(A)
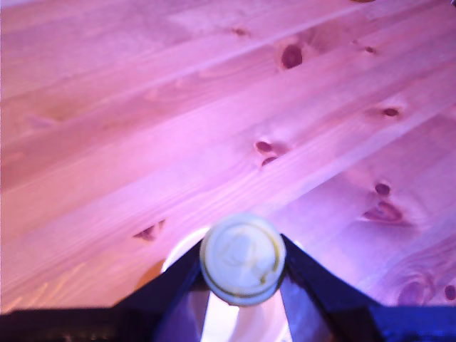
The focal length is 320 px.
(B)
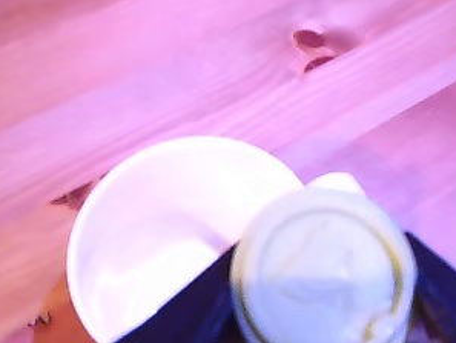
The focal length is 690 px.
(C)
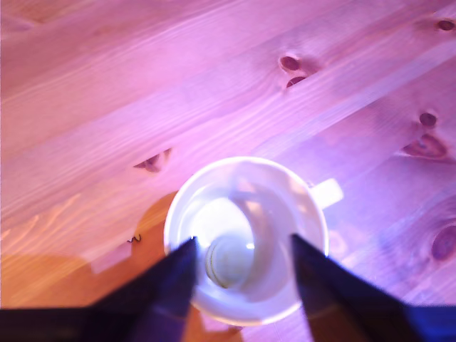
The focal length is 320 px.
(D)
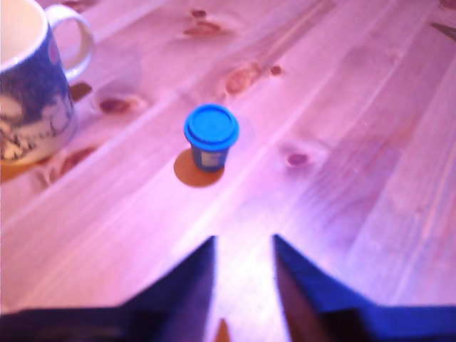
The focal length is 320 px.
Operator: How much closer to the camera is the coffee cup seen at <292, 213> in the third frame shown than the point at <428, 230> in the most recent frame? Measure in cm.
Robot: 4.5 centimetres
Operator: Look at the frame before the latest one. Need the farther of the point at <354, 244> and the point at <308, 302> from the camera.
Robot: The point at <354, 244>
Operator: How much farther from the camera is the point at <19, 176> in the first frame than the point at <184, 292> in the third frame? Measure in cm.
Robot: 18.7 centimetres
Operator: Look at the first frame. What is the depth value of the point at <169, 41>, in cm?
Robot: 38.9 centimetres
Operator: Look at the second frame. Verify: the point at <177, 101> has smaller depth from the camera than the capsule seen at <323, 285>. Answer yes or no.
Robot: No
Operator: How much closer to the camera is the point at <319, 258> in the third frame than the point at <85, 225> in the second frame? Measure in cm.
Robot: 13.4 centimetres
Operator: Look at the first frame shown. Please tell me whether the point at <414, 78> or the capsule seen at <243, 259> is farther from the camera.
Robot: The point at <414, 78>
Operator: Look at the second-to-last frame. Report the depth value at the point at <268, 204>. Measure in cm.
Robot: 20.9 centimetres
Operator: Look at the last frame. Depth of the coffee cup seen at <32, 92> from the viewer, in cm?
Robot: 18.6 centimetres
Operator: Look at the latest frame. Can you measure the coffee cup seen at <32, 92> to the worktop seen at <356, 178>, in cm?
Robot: 22.7 centimetres
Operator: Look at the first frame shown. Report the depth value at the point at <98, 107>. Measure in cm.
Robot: 33.6 centimetres
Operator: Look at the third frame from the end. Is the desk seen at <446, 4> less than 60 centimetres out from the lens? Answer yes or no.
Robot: Yes
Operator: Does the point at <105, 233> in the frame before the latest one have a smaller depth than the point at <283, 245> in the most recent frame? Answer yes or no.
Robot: No
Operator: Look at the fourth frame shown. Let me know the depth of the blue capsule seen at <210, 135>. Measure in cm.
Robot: 20.7 centimetres
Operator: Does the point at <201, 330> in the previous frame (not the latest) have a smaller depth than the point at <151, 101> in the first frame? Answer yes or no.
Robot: Yes
